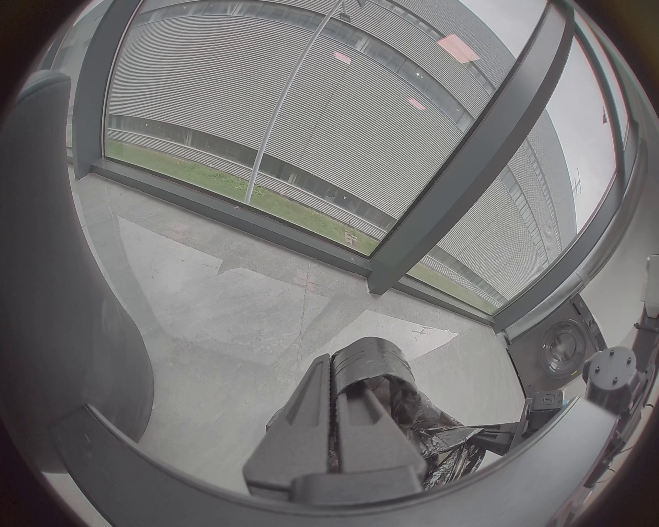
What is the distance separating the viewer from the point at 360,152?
1.672ft

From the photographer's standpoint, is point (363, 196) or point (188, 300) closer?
point (188, 300)

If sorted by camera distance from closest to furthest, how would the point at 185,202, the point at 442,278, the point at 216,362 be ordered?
the point at 216,362, the point at 185,202, the point at 442,278

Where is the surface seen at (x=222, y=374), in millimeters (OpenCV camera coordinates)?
(-224, 229, 301)

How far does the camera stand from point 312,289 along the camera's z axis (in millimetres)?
581

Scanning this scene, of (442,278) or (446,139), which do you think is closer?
(446,139)

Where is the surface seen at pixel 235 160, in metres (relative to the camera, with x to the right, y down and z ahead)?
(-0.322, -0.357, 0.509)

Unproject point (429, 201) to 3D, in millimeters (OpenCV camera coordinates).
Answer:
(342, -218, 546)

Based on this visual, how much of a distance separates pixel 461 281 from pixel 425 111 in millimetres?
895

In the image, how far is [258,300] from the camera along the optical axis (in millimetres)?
462

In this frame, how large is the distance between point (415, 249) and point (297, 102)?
59.4cm

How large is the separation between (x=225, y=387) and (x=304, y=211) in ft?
1.939

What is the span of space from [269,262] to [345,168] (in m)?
0.402

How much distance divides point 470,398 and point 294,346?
821 millimetres

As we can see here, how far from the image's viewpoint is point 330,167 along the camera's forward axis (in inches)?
21.44

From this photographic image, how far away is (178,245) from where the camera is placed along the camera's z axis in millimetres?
433

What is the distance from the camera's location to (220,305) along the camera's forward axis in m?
0.397

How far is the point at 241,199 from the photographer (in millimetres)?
608

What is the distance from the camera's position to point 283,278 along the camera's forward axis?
0.555 m

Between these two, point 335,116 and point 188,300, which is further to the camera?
point 335,116

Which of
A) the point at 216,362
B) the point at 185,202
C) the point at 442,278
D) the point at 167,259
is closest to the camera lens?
the point at 216,362

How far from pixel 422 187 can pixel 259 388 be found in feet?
2.570

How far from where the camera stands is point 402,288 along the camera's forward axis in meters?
0.808
